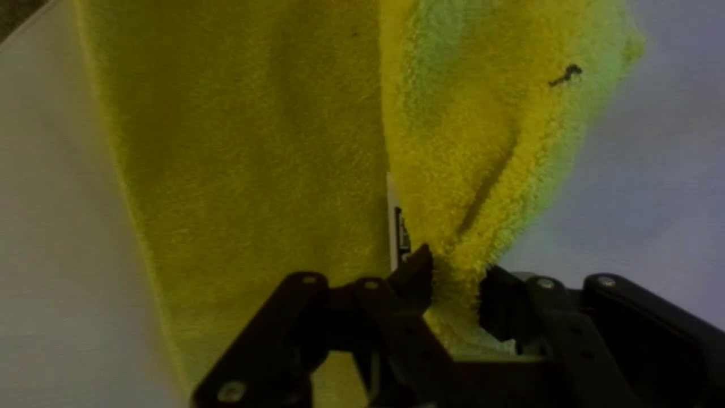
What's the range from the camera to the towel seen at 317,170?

8.7 inches

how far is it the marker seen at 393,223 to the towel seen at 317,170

2.1 inches

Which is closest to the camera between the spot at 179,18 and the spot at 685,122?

the spot at 179,18

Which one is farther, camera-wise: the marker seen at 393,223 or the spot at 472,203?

the marker seen at 393,223

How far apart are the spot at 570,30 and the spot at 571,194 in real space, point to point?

5.1 inches

